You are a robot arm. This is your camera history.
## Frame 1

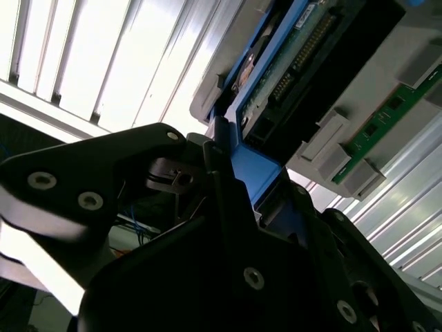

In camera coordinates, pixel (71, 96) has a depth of 0.263 m.
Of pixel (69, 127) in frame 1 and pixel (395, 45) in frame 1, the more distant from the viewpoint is pixel (69, 127) in frame 1.
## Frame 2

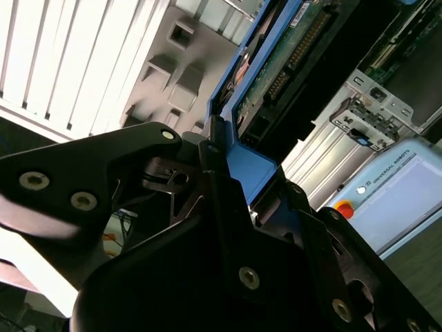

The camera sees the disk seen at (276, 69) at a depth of 0.126 m.
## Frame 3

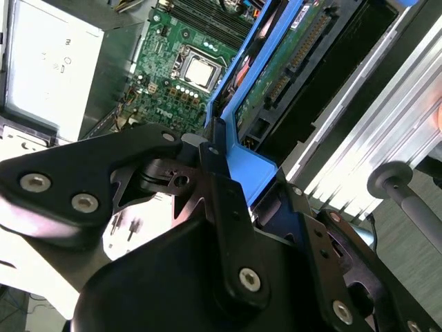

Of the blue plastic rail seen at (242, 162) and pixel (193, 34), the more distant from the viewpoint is pixel (193, 34).
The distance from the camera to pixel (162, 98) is 0.422 m.
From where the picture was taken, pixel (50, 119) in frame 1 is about 0.276 m away.
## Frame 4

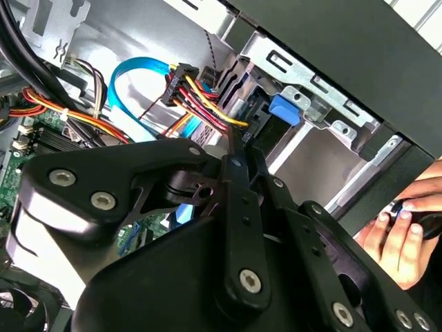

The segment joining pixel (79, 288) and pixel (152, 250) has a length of 0.018 m.
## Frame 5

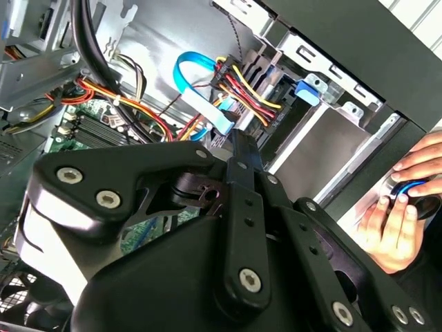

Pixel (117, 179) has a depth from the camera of 0.079 m.
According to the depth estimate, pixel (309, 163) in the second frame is 0.528 m from the camera.
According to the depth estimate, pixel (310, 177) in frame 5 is 0.275 m from the camera.
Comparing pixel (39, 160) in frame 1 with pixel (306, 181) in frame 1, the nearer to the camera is pixel (39, 160) in frame 1.
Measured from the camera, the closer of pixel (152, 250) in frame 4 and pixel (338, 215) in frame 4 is pixel (152, 250) in frame 4.
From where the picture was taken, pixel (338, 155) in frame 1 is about 0.266 m away.
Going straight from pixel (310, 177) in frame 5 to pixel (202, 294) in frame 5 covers 0.232 m.
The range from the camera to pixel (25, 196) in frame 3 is 0.062 m.
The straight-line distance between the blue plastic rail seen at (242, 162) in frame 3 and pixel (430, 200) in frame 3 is 1.865 m.
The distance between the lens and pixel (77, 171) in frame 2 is 0.075 m.
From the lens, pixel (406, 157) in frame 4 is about 0.147 m away.
